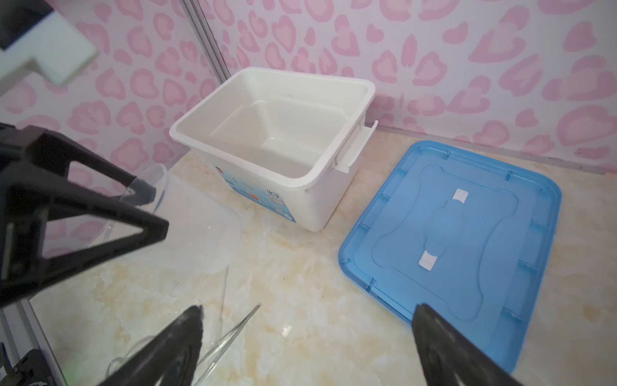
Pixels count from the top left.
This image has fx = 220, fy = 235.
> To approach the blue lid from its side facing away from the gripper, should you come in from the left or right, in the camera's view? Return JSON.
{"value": "right"}
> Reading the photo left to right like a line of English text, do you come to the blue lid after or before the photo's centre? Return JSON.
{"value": "after"}
